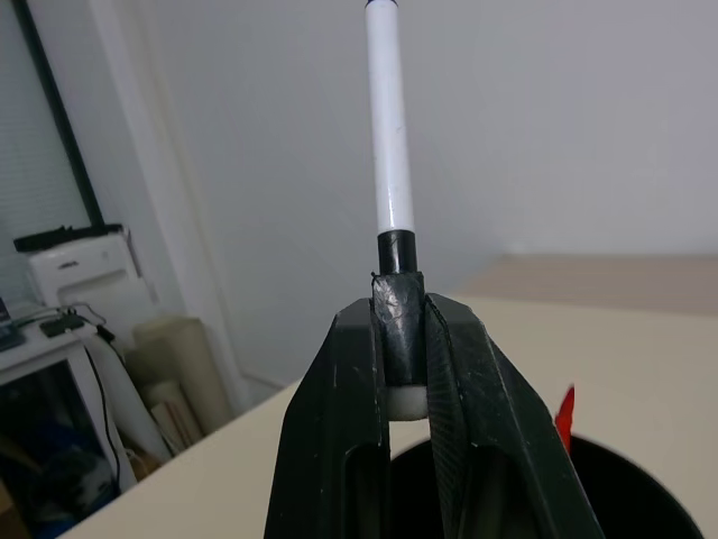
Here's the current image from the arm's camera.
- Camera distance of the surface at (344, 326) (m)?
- about 0.083 meters
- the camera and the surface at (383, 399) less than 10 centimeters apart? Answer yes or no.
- yes
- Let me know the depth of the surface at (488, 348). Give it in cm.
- about 7.4 centimeters
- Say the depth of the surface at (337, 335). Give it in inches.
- about 3.2 inches
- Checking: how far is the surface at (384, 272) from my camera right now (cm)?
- about 9.8 centimeters
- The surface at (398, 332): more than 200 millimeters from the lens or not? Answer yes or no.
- no
